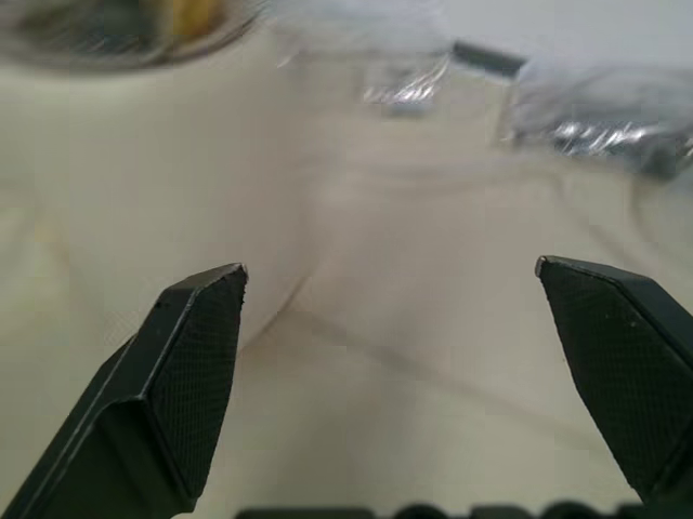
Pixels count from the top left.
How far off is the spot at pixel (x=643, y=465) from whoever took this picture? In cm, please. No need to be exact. about 7 centimeters
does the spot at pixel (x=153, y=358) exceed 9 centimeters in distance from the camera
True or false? false
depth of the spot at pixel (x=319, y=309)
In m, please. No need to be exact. about 0.26 meters
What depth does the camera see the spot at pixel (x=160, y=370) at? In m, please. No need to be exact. about 0.06 meters
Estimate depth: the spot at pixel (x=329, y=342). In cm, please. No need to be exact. about 24 centimeters
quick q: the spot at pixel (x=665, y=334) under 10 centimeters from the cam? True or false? true
